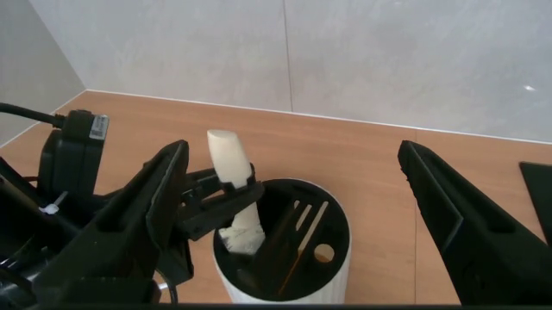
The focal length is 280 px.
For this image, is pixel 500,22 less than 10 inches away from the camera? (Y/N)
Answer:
N
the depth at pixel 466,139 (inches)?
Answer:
~24.7 inches
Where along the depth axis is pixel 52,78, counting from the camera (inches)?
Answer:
~34.4 inches
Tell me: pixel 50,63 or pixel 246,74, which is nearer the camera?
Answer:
Pixel 246,74
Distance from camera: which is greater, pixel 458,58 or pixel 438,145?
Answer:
Pixel 438,145
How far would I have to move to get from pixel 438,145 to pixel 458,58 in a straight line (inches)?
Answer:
~7.6 inches
